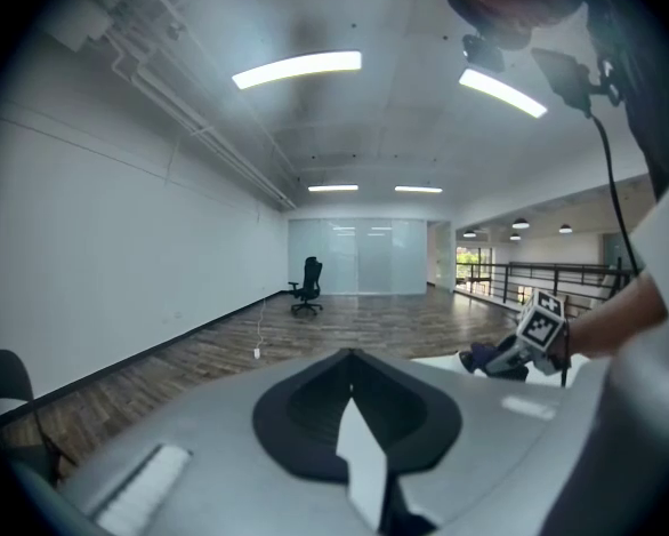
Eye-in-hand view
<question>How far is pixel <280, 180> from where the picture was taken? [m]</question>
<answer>4.105</answer>
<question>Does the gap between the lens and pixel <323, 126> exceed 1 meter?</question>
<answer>yes</answer>
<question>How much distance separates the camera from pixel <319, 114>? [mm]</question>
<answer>2324</answer>
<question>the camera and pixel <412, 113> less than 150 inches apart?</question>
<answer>yes</answer>
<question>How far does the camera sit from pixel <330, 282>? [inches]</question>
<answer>188.0</answer>
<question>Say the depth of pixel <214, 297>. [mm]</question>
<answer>2493</answer>
